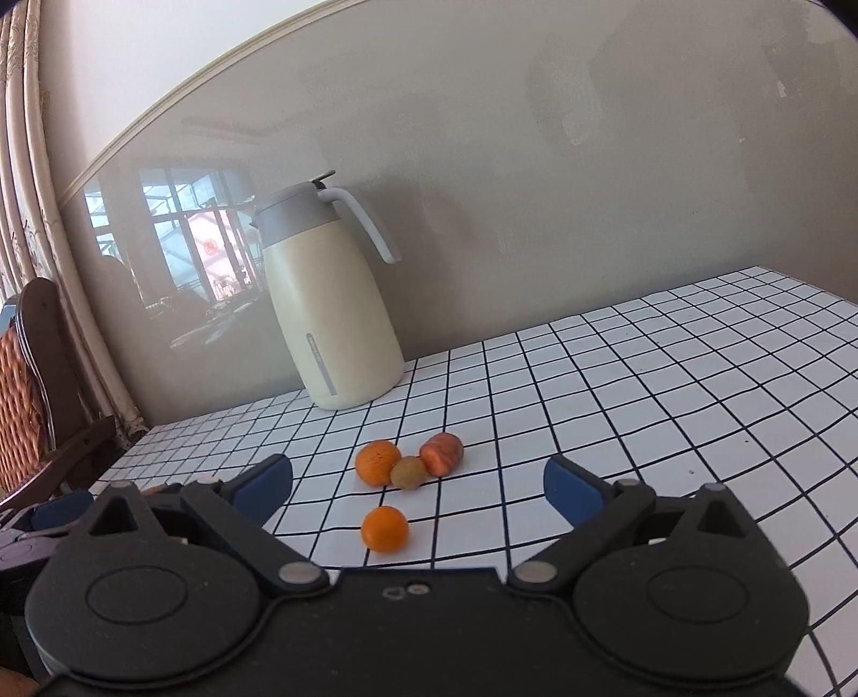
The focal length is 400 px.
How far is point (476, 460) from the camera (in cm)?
30.7
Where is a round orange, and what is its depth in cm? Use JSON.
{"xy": [376, 458], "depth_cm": 30.2}
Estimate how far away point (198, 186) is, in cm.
52.2
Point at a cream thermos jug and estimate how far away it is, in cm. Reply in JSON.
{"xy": [335, 323], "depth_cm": 43.8}
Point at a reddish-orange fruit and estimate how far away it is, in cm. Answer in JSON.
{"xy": [442, 453], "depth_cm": 29.3}
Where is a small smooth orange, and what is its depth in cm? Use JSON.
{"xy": [385, 526], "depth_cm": 23.5}
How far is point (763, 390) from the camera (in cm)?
23.4
